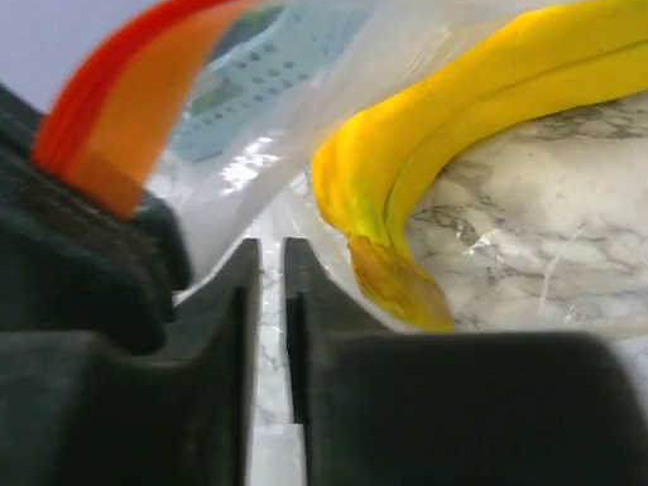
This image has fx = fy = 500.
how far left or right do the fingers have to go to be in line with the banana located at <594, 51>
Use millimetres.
121 millimetres right.
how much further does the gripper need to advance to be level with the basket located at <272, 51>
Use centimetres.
18.2 centimetres.
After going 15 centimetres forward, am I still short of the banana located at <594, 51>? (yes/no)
No.
